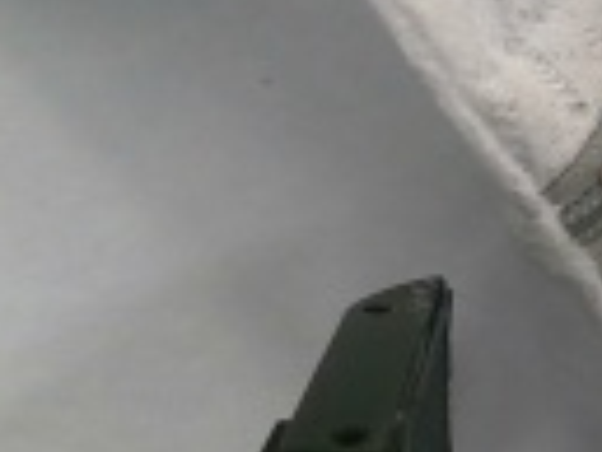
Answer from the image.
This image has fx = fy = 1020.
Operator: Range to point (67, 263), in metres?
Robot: 0.126
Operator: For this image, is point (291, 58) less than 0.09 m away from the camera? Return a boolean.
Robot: false
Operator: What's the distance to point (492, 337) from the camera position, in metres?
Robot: 0.131
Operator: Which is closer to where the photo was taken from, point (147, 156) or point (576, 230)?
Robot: point (576, 230)
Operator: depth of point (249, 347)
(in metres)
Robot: 0.125
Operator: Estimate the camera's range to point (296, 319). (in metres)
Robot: 0.128
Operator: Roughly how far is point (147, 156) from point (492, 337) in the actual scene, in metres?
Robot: 0.048
